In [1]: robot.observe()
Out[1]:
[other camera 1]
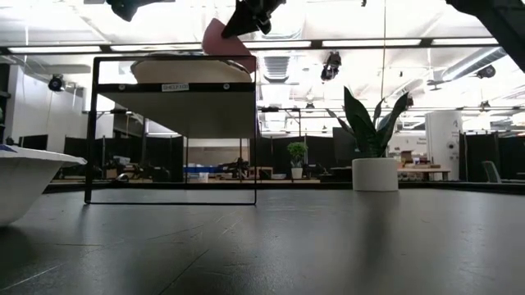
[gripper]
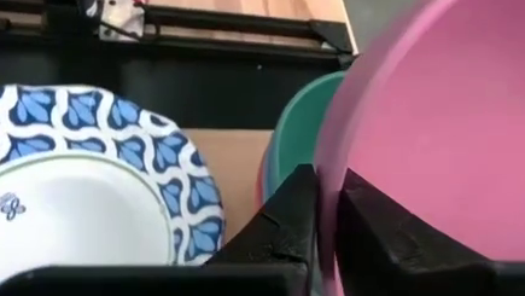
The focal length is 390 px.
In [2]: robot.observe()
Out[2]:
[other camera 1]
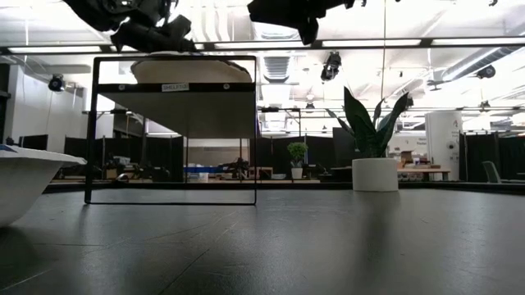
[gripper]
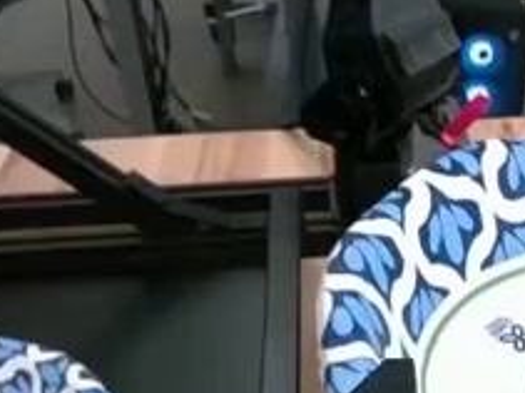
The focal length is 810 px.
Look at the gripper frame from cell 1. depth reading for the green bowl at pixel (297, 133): 21.8 cm
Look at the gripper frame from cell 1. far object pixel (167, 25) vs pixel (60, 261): pixel (167, 25)
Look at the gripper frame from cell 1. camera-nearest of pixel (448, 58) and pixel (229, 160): pixel (448, 58)
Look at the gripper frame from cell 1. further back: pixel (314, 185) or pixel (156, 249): pixel (156, 249)
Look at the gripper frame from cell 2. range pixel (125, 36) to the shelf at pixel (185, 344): 129.5 cm
